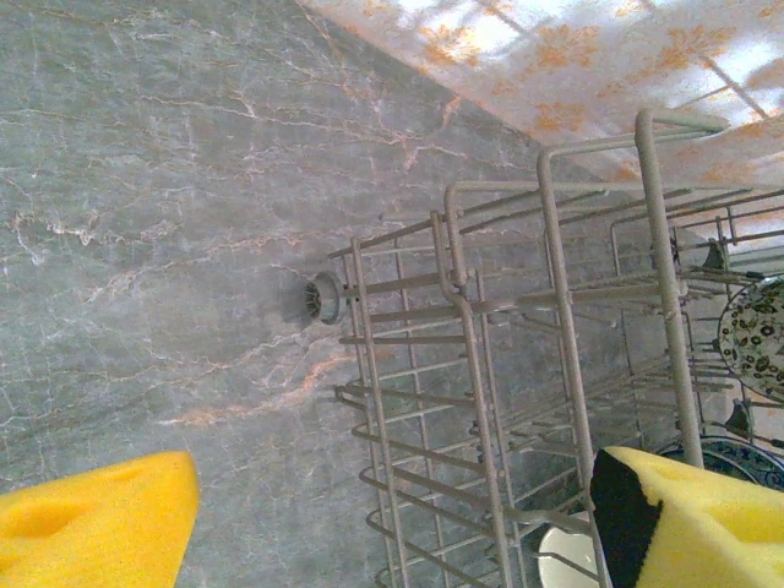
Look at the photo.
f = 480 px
Question: From the wrist camera view, is the dish rack at (478,395) on the gripper's left side?
1. Yes 2. No
Answer: 2

Question: What's the distance from my viewpoint to the dish rack at (478,395)?
1. 30.5 cm 2. 20.4 cm
Answer: 2

